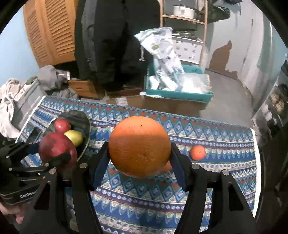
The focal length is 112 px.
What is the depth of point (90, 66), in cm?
61.3
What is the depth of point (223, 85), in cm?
112.0
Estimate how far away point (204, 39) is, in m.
0.495
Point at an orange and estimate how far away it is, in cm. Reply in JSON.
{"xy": [139, 145], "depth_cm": 9.0}
